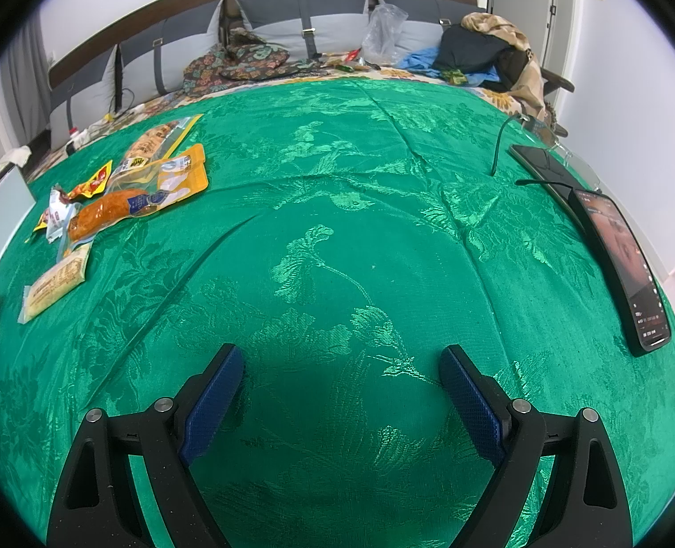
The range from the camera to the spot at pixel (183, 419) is 62 millimeters.
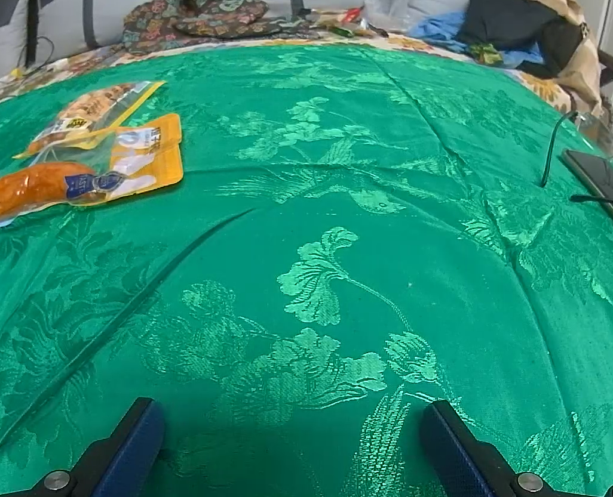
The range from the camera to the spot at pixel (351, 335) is 136 millimeters.
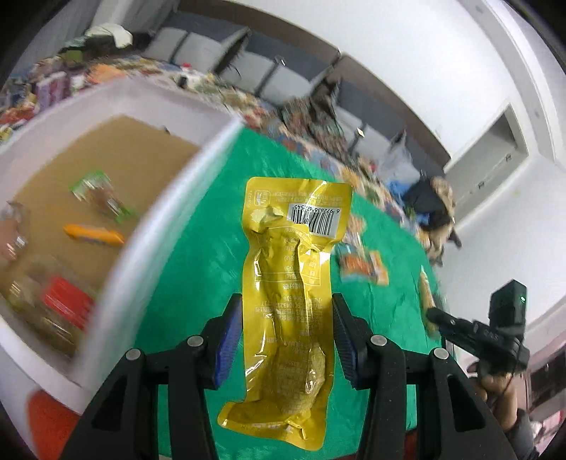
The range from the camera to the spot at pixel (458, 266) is 1876 millimeters.
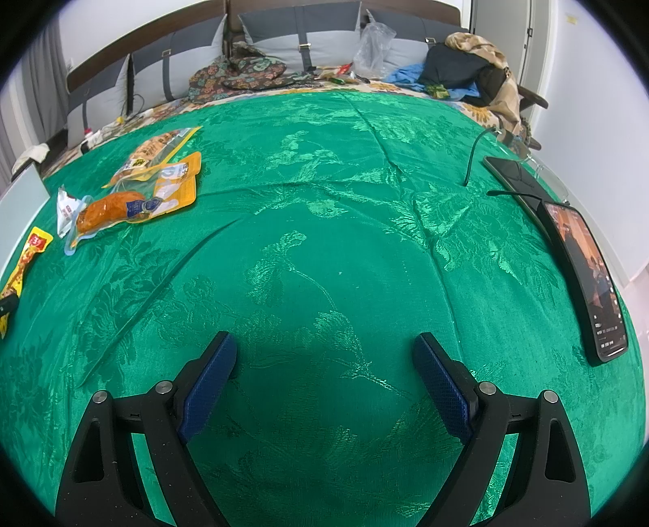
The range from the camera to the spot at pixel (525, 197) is 186 millimeters.
